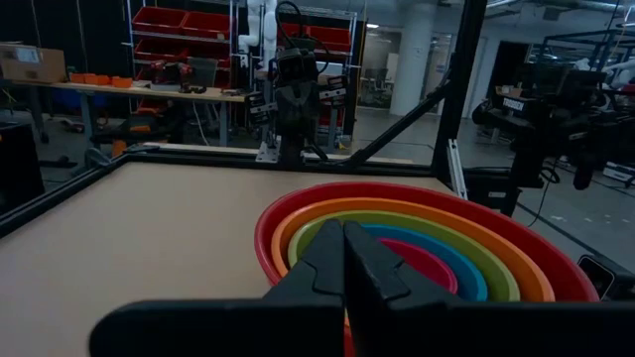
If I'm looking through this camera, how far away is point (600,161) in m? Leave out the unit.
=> 0.614
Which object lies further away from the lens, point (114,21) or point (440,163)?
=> point (114,21)
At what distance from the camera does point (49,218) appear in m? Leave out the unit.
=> 0.463
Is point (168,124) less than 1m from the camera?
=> No
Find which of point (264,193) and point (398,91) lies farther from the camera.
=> point (398,91)
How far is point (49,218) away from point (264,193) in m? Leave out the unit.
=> 0.328
